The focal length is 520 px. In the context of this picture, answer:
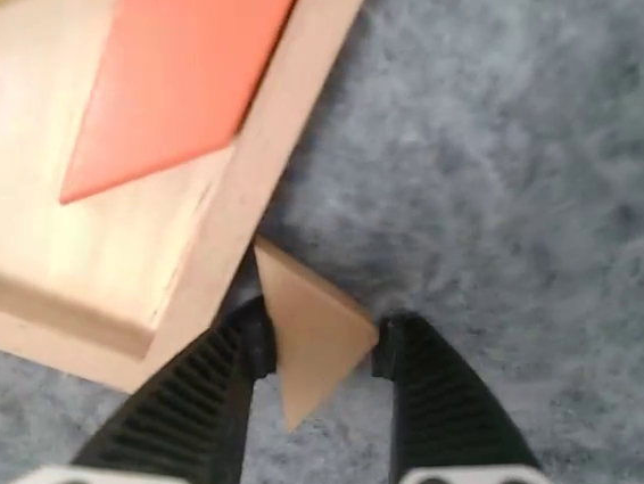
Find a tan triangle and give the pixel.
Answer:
(314, 327)

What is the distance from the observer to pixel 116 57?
9.2cm

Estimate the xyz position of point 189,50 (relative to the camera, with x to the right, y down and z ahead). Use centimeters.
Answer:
(-2.4, -3.4, 9.2)

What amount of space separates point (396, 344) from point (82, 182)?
0.236ft

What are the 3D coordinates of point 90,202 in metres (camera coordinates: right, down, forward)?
(-0.049, -0.008, 0.110)

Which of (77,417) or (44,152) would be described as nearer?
(44,152)

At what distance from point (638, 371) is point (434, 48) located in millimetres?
98

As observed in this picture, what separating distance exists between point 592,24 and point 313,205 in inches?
2.56

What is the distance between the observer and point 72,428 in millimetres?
135

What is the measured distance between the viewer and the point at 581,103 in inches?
4.14

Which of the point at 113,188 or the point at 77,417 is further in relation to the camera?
the point at 77,417

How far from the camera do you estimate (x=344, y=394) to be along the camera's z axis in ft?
0.439

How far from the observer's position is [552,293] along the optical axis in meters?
0.123

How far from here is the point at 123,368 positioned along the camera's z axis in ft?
0.388

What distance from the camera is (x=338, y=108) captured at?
10.4 centimetres

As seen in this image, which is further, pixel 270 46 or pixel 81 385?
pixel 81 385

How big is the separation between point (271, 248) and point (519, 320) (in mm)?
63

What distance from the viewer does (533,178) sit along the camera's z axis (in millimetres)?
111
